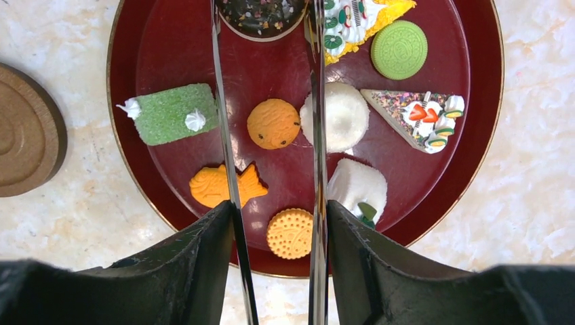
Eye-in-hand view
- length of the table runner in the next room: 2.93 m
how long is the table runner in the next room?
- the table runner in the next room is 2.93 m long.
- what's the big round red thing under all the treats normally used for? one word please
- serving
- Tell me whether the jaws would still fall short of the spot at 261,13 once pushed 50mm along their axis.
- Yes.
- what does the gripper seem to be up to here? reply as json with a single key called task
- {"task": "reaching over a round tray to pick up a toy or real sweet treat"}
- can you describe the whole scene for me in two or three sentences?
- a black gripper with two long shiny fingers is held over a round dark red tray of small treats, which could be real or toys. there's a green roll, an orange fish shape, a few round biscuit-like pieces and some decorated slices. the tray is on a pale marbled surface, with a round brown wooden piece off to the left.
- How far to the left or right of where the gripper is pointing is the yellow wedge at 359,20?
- Right: 52mm.
